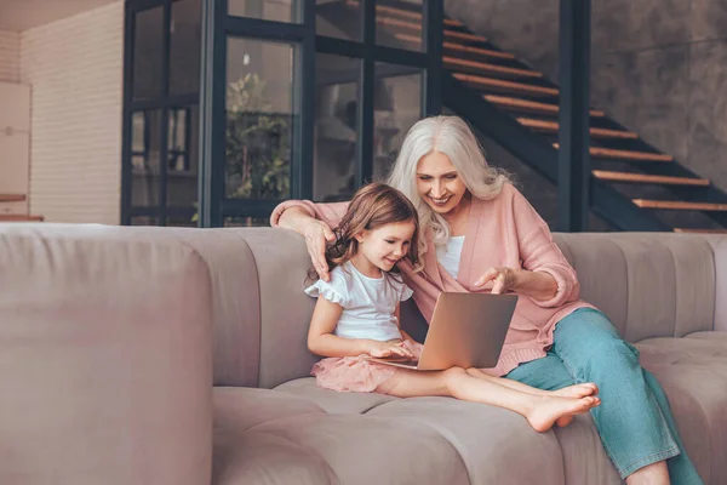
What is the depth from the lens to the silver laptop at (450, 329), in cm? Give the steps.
Edge pixels: (371, 360), (498, 360)
Physical size parallel to the image plane ≈ 29.7 cm
Size in the image = 498 - 371 = 127 px
Focal length ≈ 960 px
Depth = focal length × physical size / size in the image = 960 × 29.7 / 127 = 224.5 cm
